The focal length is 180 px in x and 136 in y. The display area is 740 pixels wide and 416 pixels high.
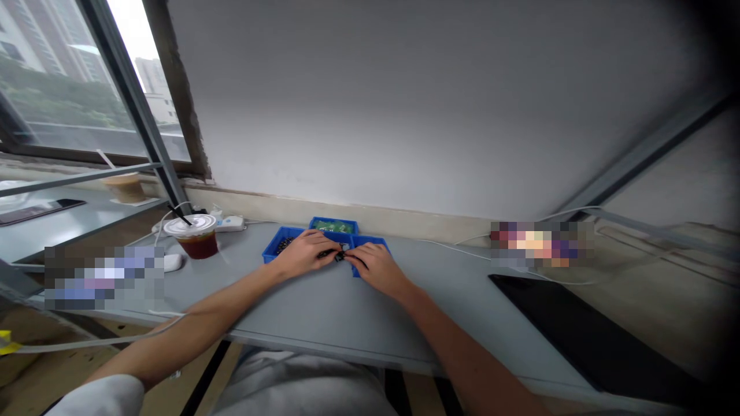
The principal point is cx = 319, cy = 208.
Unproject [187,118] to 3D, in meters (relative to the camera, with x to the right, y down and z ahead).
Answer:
(-0.353, -0.319, 0.490)

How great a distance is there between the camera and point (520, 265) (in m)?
0.504

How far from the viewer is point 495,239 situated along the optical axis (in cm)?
52.5

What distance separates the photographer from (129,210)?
590 millimetres

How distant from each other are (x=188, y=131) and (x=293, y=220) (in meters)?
0.458

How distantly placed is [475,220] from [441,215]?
4.32 inches

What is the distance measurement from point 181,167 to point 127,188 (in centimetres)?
20.6

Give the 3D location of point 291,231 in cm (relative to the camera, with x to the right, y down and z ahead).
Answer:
(-8.3, 9.0, 54.0)

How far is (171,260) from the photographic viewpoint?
1.421 ft

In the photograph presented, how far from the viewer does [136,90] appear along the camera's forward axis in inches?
16.75

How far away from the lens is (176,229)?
1.314 feet

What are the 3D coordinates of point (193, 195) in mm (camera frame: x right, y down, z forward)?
(-435, -60, 635)

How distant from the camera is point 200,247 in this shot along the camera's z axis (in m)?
0.440

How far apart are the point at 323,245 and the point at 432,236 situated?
44.8 centimetres

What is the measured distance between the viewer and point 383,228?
60.1 centimetres

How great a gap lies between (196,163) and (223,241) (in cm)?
32.8

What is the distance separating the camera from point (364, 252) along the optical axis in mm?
364
